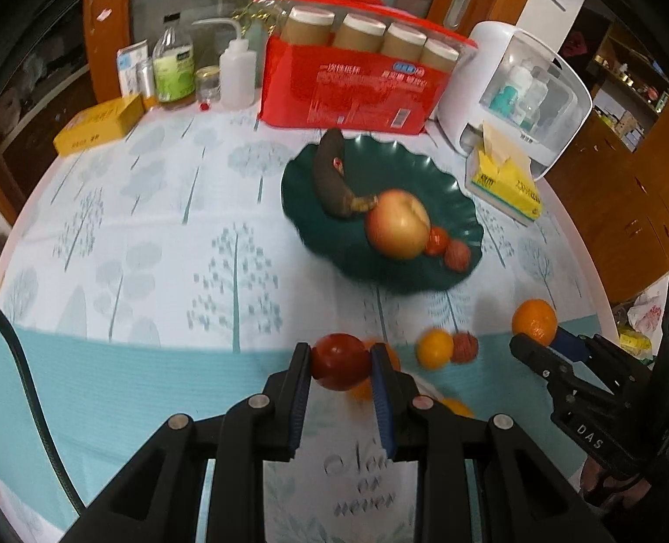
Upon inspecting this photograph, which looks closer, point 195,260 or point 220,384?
point 220,384

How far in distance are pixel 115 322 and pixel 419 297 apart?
0.983 feet

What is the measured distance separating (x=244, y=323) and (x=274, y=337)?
0.028 m

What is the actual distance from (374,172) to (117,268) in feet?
1.070

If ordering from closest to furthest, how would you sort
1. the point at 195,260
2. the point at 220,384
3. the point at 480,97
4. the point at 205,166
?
the point at 220,384
the point at 195,260
the point at 205,166
the point at 480,97

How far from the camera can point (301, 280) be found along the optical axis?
24.3 centimetres

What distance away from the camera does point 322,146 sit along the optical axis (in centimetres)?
29.5

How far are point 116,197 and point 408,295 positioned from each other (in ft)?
1.224

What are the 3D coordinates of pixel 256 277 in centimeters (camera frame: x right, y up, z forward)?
(-7.1, -0.5, 23.6)

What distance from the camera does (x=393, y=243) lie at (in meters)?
0.233

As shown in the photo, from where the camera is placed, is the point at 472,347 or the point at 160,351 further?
the point at 472,347

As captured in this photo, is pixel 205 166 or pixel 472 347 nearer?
pixel 472 347

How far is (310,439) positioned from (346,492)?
55 mm

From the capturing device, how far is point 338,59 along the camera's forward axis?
0.262m

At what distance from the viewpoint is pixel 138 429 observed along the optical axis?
0.478 feet

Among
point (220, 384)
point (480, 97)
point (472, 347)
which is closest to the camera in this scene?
point (220, 384)

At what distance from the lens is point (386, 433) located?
0.225ft

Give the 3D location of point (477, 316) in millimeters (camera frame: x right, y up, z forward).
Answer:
(156, -48, 261)

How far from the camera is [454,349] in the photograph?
21.6 cm

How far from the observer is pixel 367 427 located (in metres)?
0.188

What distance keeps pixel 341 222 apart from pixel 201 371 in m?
0.199

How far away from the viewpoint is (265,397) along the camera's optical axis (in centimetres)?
7.4

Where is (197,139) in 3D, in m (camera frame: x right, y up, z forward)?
(-0.202, 0.198, 0.326)
